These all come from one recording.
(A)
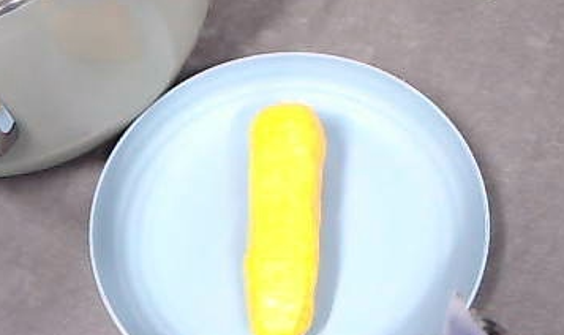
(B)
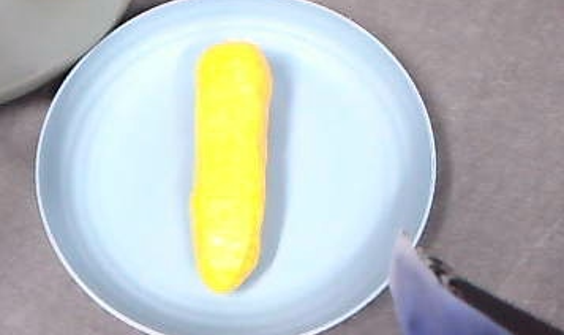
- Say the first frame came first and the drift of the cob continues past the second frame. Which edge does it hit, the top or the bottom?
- the top
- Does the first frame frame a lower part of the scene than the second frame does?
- no
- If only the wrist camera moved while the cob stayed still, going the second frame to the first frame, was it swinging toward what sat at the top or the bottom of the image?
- the top
